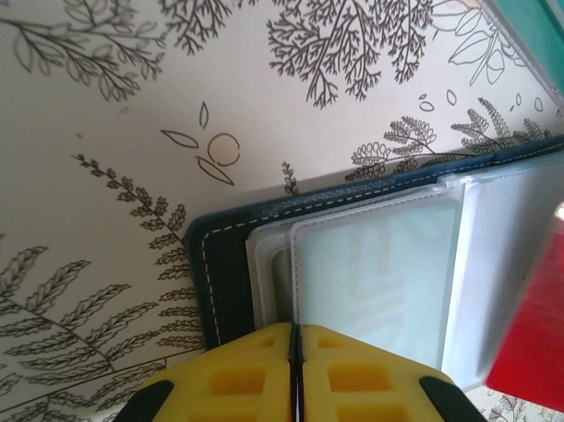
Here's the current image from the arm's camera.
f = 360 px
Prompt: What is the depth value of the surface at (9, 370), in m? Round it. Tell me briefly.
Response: From where the picture was taken, the surface at (9, 370) is about 0.07 metres away.

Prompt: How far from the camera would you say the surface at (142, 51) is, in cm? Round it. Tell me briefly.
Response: Along the camera's viewing axis, the surface at (142, 51) is 7 centimetres out.

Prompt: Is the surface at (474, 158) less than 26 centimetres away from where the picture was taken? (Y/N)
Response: Y

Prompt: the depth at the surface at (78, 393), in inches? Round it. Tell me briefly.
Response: Looking through the camera, the surface at (78, 393) is about 3 inches away.

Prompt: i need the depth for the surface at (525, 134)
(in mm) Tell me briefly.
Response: In camera coordinates, the surface at (525, 134) has a depth of 129 millimetres.

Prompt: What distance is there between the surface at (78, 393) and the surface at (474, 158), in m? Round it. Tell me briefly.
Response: Between the surface at (78, 393) and the surface at (474, 158), the distance is 0.13 metres.

